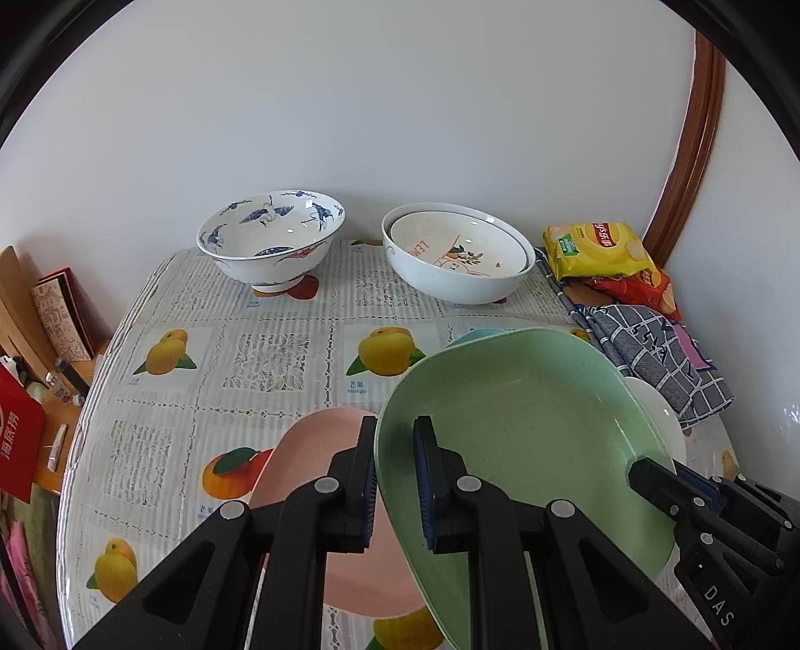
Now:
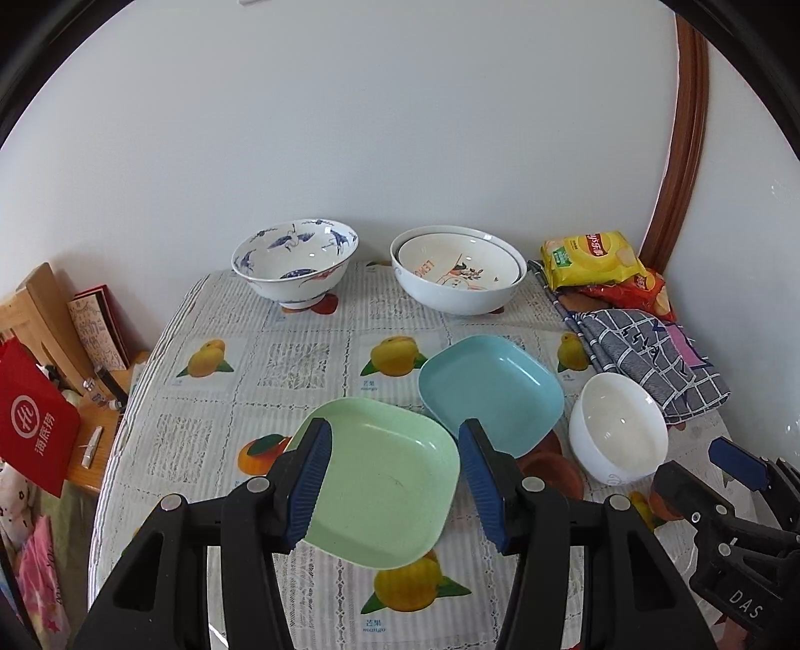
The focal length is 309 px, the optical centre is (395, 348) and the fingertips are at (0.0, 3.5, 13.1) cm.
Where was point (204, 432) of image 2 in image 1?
[163, 443]
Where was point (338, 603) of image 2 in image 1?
[333, 648]
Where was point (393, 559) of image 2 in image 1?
[396, 605]
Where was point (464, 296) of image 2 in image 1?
[465, 282]
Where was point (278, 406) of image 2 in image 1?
[248, 413]
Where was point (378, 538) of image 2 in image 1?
[379, 580]
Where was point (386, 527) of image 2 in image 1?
[385, 565]
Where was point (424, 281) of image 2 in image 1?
[421, 262]
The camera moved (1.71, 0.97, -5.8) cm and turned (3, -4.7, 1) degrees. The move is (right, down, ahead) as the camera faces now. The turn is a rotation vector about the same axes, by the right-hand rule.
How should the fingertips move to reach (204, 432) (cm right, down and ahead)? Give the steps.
In image 1: (163, 443)
Lens distortion: too large to triangulate
Depth ≈ 27.9 cm
Right of the camera ≈ -20.7 cm
Down from the camera ≈ 9.1 cm
Offset = (right, down, depth) − fingertips = (-20.7, 9.1, 27.9) − (0.0, 3.5, 13.1) = (-20.7, 5.6, 14.8) cm
Would the fingertips close on that exact spot? no
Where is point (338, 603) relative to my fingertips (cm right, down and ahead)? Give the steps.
In image 1: (333, 648)
Lens distortion: too large to triangulate
Depth ≈ 17.8 cm
Right of the camera ≈ -4.5 cm
Down from the camera ≈ 20.1 cm
Offset = (right, down, depth) − fingertips = (-4.5, 20.1, 17.8) − (0.0, 3.5, 13.1) = (-4.5, 16.6, 4.7) cm
Would the fingertips close on that exact spot? no
